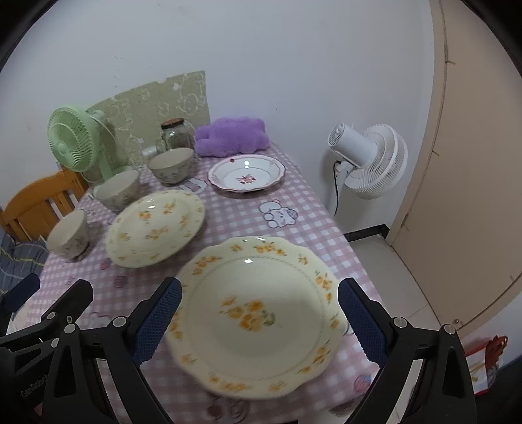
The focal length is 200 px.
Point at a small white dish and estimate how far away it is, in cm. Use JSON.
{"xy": [243, 173], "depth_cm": 49.6}
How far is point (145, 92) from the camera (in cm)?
46.9
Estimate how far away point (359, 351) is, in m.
0.189
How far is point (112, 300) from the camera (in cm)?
24.7
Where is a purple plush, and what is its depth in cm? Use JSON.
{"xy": [229, 136], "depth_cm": 55.4}
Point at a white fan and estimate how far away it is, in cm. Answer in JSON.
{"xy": [374, 156], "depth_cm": 56.3}
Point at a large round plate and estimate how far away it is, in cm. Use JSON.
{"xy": [160, 222], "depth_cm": 37.2}
